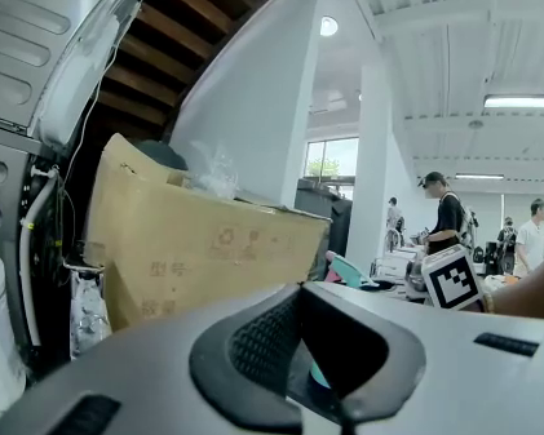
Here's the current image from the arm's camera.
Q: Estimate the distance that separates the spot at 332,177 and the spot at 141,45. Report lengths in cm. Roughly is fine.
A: 325 cm
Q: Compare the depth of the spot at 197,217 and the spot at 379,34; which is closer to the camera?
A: the spot at 197,217
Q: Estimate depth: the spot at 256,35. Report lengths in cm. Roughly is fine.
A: 117 cm
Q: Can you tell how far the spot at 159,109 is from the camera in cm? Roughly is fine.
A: 163 cm
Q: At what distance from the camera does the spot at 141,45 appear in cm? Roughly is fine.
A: 104 cm
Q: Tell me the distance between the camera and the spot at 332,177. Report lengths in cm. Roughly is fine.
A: 339 cm
